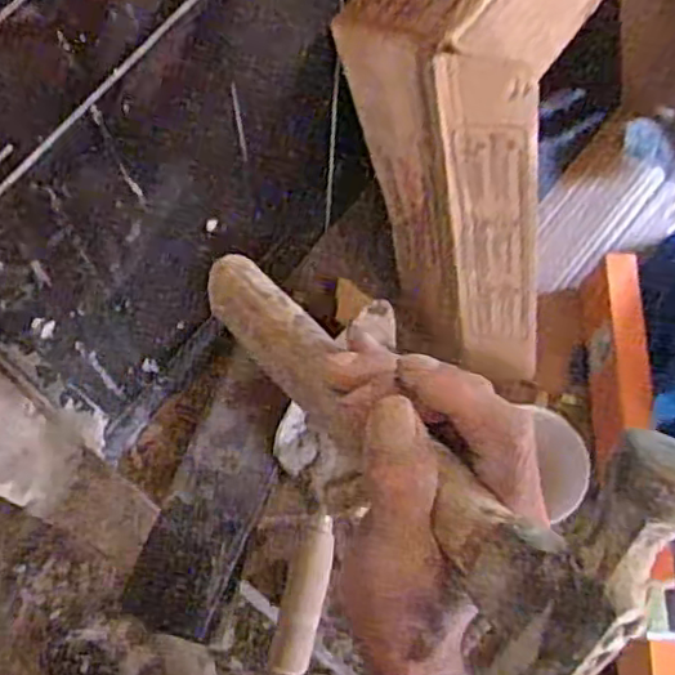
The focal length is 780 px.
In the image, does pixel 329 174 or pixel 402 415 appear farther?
pixel 329 174

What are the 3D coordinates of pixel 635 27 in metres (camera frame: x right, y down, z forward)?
(0.272, -0.281, 0.798)

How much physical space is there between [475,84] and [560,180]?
1.128 feet

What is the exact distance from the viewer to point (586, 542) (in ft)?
0.763

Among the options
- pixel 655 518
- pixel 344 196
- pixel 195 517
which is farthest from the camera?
pixel 344 196

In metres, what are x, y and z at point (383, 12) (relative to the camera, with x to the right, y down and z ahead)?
(0.024, -0.190, 0.498)

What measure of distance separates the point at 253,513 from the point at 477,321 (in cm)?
23.7

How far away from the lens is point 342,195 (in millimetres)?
723

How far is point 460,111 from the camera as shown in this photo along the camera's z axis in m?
0.492

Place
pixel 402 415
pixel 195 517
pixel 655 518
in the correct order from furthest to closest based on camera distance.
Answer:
pixel 195 517 → pixel 402 415 → pixel 655 518

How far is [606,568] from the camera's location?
8.90 inches

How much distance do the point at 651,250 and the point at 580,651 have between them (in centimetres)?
58.8

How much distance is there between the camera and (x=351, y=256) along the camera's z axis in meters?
0.754

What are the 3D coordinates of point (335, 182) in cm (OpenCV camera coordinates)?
(-0.5, -13.0, 69.9)

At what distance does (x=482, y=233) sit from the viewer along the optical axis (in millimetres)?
558

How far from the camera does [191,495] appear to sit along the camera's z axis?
63.1 cm

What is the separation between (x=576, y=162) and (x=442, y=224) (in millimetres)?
290

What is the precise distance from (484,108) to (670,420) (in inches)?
12.43

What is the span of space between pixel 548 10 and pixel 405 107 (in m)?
0.094

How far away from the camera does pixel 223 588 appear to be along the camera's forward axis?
61.9 cm

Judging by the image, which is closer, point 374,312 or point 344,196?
point 374,312

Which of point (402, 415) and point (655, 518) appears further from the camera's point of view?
point (402, 415)

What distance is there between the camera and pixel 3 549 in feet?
4.344
